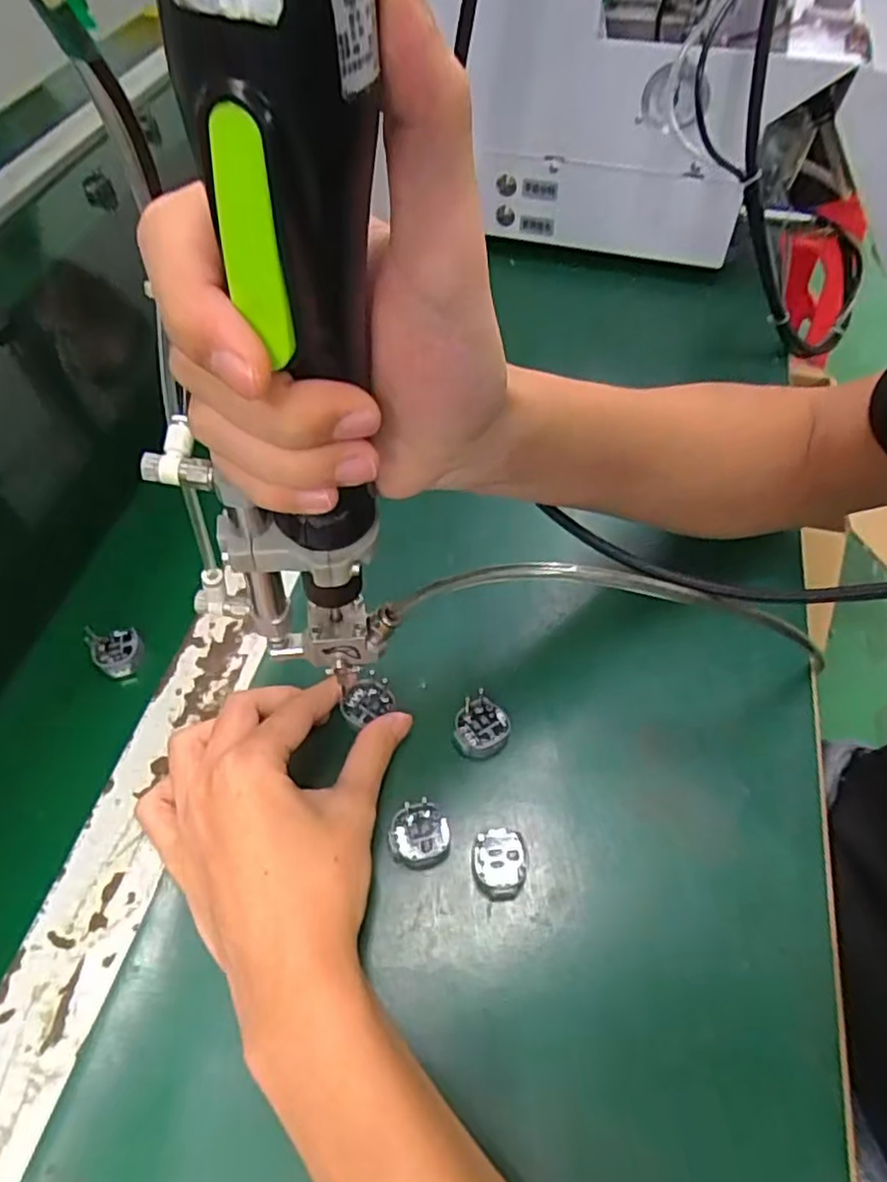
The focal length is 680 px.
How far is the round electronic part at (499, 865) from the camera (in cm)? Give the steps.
Edge pixels: (499, 828), (499, 901)
Actual span ≈ 3.4 cm
Span in the image = 901 - 828 = 73 px
Depth = focal length · actual span / span in the image = 680 · 3.4 / 73 = 31.7 cm
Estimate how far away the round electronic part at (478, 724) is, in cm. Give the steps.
Edge pixels: (482, 689), (482, 760)
Actual span ≈ 3.6 cm
Span in the image = 760 - 689 = 71 px
Depth = focal length · actual span / span in the image = 680 · 3.6 / 71 = 34.5 cm
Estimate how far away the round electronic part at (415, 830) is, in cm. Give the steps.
Edge pixels: (423, 799), (423, 870)
Actual span ≈ 3.3 cm
Span in the image = 870 - 799 = 71 px
Depth = focal length · actual span / span in the image = 680 · 3.3 / 71 = 31.6 cm
